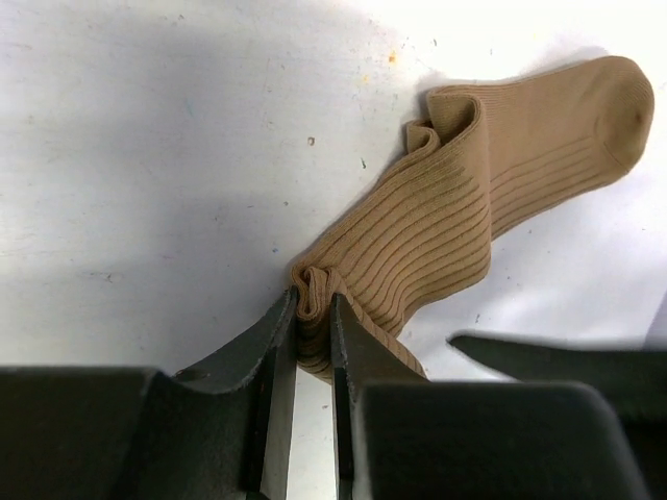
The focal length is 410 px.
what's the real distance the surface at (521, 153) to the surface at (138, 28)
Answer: ~0.179 m
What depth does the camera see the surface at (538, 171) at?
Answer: ~0.216 m
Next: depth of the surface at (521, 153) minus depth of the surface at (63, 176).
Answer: ~0.105 m
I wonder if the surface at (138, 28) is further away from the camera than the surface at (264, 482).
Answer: yes
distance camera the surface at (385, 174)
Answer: ~0.163 m
